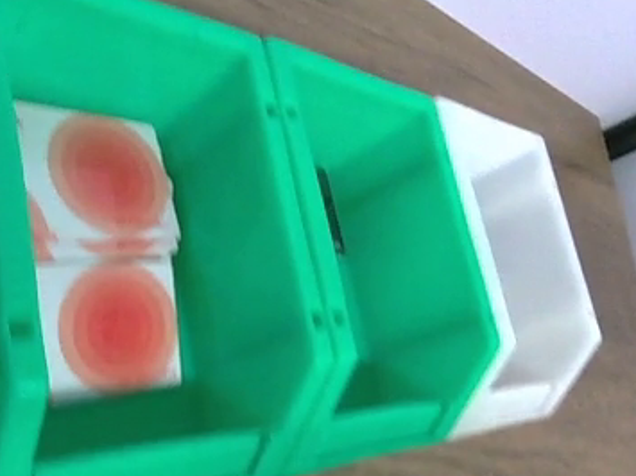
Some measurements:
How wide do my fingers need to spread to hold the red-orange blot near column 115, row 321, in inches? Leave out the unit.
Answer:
1.9
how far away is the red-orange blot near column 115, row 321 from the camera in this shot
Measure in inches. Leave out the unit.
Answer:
11.0
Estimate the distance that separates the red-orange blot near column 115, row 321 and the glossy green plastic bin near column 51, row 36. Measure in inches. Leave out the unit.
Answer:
4.2
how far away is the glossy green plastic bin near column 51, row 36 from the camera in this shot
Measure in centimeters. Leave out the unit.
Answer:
24.7
